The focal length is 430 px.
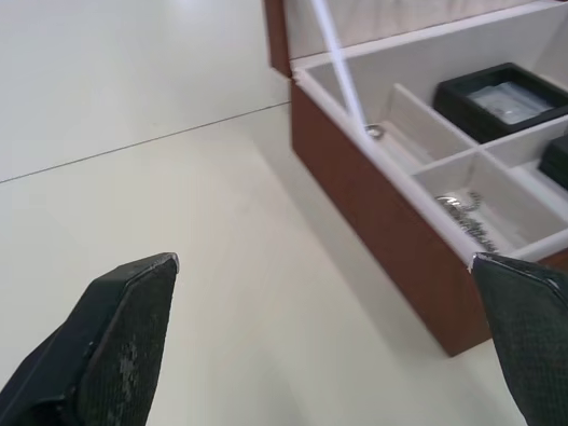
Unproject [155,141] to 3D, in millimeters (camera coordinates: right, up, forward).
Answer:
(-89, 50, 298)

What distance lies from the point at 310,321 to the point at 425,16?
224mm

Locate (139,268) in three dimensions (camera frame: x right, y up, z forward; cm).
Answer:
(-2.9, -1.1, 8.4)

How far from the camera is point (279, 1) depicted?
23.4 centimetres

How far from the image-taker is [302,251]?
8.77 inches

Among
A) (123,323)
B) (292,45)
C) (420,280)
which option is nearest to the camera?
(123,323)

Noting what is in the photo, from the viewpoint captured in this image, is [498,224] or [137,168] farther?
[137,168]

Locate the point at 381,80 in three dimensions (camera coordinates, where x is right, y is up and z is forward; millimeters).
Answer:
(62, 84, 272)

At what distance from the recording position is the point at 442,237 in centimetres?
16.0

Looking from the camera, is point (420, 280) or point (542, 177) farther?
point (542, 177)

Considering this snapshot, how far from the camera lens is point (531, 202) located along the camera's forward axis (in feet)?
0.692

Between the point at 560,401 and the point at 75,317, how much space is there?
0.079 m

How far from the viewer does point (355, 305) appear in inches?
7.79

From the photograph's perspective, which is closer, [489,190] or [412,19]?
[489,190]

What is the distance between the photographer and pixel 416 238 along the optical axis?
0.576ft

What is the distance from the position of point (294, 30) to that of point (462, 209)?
144 mm

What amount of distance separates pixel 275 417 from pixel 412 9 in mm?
262

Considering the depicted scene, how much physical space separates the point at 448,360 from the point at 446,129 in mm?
136

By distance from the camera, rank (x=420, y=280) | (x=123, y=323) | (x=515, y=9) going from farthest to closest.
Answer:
(x=515, y=9)
(x=420, y=280)
(x=123, y=323)

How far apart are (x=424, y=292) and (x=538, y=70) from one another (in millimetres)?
241

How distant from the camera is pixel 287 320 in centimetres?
19.3

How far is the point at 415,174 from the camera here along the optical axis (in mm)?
221

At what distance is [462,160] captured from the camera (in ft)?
0.755
